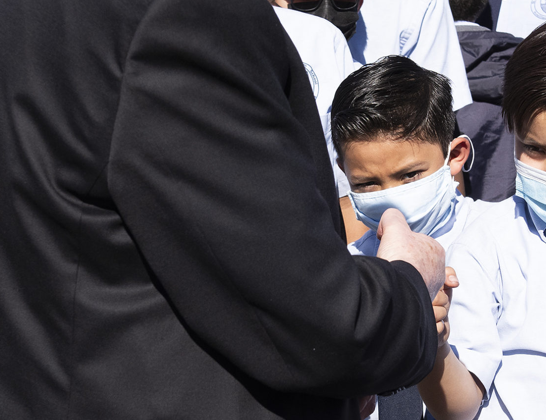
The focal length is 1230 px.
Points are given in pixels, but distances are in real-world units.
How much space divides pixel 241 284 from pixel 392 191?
1204mm

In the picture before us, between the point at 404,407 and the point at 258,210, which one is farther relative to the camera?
the point at 404,407

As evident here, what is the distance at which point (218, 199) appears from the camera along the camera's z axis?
1487 millimetres

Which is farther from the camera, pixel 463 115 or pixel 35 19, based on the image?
pixel 463 115

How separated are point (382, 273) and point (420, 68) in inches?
51.8

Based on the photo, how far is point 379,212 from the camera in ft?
8.87

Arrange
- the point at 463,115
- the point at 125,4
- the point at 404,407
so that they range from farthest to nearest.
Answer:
the point at 463,115 → the point at 404,407 → the point at 125,4

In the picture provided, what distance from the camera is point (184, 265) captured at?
4.97 ft

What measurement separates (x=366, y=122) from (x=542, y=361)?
690mm

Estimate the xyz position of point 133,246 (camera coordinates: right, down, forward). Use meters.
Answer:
(-0.17, 0.05, 1.55)

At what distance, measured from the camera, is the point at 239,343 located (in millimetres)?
1544

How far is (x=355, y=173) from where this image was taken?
274 cm

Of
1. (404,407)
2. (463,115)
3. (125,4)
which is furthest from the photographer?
(463,115)

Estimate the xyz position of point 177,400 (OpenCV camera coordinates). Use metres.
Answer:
(-0.12, 0.24, 1.58)

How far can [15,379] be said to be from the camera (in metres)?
1.66

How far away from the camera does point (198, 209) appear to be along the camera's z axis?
1482 mm

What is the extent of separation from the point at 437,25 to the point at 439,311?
2125mm

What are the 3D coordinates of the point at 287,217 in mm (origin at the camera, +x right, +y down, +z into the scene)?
(18, 9, 1509)

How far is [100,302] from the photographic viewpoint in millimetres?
1569

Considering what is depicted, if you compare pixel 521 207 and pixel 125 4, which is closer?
pixel 125 4

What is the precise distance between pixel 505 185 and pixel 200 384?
205cm

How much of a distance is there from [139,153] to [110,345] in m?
0.26

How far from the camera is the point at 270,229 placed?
150 centimetres
